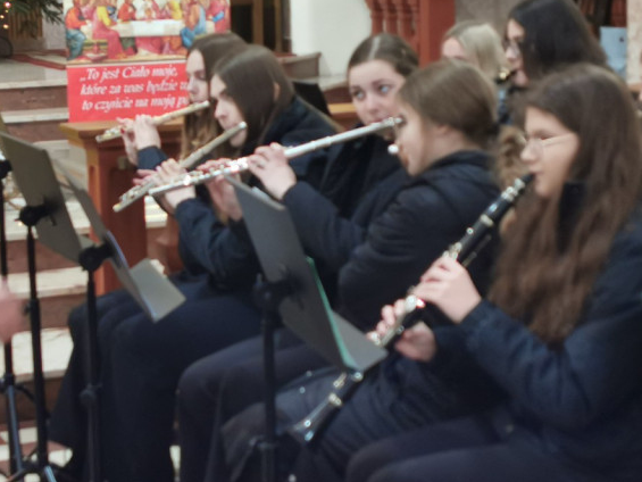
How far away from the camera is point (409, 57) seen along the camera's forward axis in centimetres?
332

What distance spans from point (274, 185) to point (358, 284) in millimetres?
367

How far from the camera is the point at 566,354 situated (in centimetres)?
226

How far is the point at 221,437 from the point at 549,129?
1.09m

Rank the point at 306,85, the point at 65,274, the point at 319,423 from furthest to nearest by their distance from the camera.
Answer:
the point at 65,274
the point at 306,85
the point at 319,423

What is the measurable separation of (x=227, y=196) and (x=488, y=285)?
0.86 m

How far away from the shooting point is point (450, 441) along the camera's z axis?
257 cm

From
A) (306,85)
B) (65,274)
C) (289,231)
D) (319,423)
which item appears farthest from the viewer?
(65,274)

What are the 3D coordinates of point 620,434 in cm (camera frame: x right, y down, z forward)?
(50, 32, 230)

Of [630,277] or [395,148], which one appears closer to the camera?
[630,277]

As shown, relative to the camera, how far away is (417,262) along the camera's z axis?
2.80m

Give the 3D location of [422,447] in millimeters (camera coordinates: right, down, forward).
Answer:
(188, 384, 2548)

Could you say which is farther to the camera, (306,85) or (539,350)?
(306,85)

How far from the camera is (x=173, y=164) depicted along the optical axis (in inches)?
138

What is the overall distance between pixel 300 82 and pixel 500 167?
4.31 ft

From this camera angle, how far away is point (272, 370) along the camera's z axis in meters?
2.40

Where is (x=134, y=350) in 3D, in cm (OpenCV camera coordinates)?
(-47, 28, 339)

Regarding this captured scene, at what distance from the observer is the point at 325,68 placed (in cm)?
833

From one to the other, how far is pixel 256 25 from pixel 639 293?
22.3 feet

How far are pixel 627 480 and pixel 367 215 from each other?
1.03m

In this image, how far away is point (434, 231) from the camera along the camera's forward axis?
278 cm

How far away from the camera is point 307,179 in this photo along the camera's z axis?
3477mm

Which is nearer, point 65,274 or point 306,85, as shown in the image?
point 306,85
